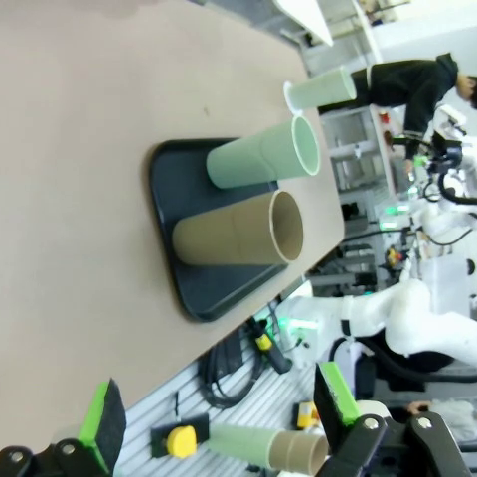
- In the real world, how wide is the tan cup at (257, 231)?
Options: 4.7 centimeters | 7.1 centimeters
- 7.1 centimeters
